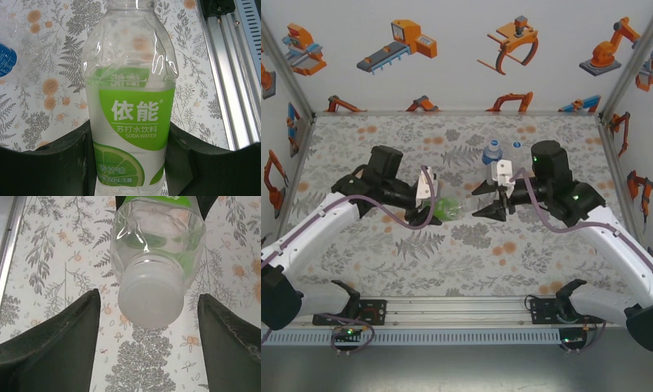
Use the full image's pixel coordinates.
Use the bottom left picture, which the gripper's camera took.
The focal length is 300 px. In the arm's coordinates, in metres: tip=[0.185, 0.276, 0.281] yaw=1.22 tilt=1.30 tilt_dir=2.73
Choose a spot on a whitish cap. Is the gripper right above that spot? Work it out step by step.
Whitish cap: at (149, 297)
Going straight down, the gripper lands at: (148, 300)
Gap right in the image ≈ -0.001 m
Gap up in the image ≈ -0.001 m
Image right, in the arm's axes = (cos(yaw), sin(yaw)) = (cos(1.22), sin(1.22)) = (0.344, 0.939)
Image up, in the arm's axes = (-sin(yaw), cos(yaw)) = (-0.939, 0.344)
Move = gap right * image right + gap up * image up = -0.001 * (0.344, 0.939) + (-0.001) * (-0.939, 0.344) = (0.001, -0.001) m
New position = tip + move = (0.185, 0.276) + (0.001, -0.001) = (0.186, 0.275) m
Distance to move = sqrt(0.001^2 + (-0.001)^2) = 0.001 m
Lined up (within 0.02 m)? 0.001 < 0.02, so yes
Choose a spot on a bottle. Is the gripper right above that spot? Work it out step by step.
Bottle: at (159, 223)
Going straight down, the gripper lands at: (148, 300)
Gap right in the image ≈ 0.007 m
Gap up in the image ≈ 0.048 m
Image right, in the arm's axes = (cos(yaw), sin(yaw)) = (cos(1.22), sin(1.22)) = (0.344, 0.939)
Image up, in the arm's axes = (-sin(yaw), cos(yaw)) = (-0.939, 0.344)
Move = gap right * image right + gap up * image up = 0.007 * (0.344, 0.939) + 0.048 * (-0.939, 0.344) = (-0.043, 0.023) m
New position = tip + move = (0.185, 0.276) + (-0.043, 0.023) = (0.142, 0.299) m
Distance to move = sqrt((-0.043)^2 + 0.023^2) = 0.049 m
Lined up (within 0.02 m)? 0.049 >= 0.02, so no
